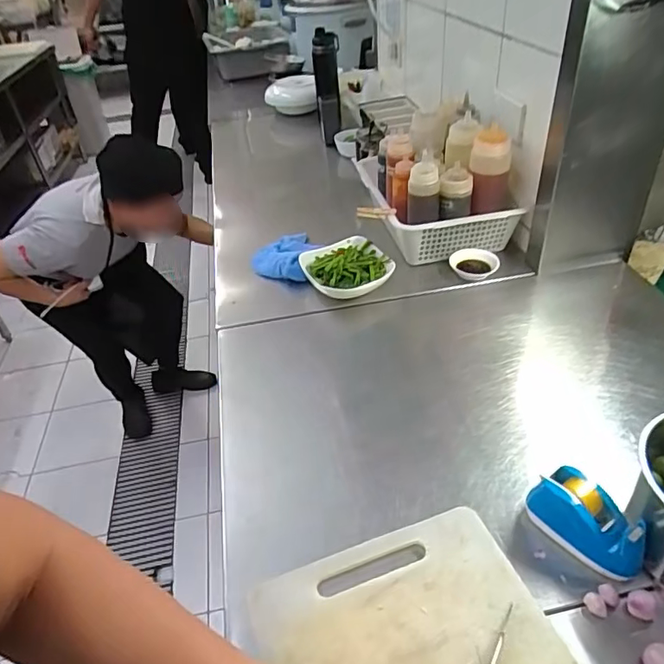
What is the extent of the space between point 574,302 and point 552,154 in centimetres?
24.4

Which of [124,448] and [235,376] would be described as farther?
[124,448]

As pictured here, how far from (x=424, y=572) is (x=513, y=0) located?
1022 millimetres

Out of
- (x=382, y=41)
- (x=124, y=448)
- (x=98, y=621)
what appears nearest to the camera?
(x=98, y=621)

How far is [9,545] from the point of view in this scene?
1.107 ft

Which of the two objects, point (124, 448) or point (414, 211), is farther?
point (124, 448)

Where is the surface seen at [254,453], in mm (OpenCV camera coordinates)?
(-102, 160, 692)

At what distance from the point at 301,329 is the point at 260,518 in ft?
1.15

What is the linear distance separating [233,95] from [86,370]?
123.7cm

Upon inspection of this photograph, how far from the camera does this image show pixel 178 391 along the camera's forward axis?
202.3 cm

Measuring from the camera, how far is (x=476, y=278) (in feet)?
3.10

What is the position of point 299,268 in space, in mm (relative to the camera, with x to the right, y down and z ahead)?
(-61, -119, 981)

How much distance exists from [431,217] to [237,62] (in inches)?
64.02

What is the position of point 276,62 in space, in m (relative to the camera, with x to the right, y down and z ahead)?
(-0.208, -1.006, 1.959)

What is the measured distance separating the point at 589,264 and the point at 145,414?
1495 mm

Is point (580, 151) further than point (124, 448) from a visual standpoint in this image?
No

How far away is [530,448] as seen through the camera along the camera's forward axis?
2.153 ft

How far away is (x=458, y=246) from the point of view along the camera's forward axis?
0.98 meters

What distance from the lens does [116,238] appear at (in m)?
1.41

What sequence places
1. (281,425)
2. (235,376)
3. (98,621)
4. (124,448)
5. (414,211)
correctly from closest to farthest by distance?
(98,621) < (281,425) < (235,376) < (414,211) < (124,448)

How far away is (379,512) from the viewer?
618 millimetres

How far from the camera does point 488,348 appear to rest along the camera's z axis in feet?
2.65

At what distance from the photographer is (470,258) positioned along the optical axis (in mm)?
988
